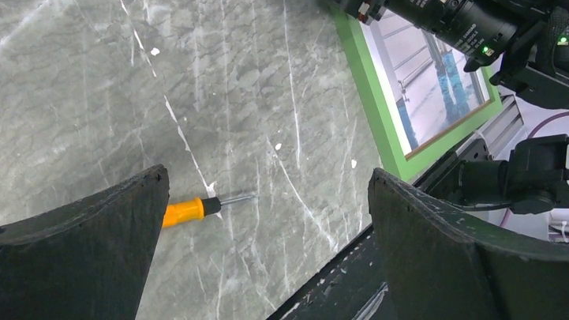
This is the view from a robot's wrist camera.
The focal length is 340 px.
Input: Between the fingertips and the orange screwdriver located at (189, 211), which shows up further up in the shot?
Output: The fingertips are further up in the shot.
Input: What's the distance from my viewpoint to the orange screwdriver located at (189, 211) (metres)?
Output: The photo places the orange screwdriver located at (189, 211) at a depth of 0.264 metres.
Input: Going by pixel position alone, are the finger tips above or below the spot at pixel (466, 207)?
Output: The finger tips appear above the spot at pixel (466, 207) in the frame.
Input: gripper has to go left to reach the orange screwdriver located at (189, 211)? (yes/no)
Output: yes
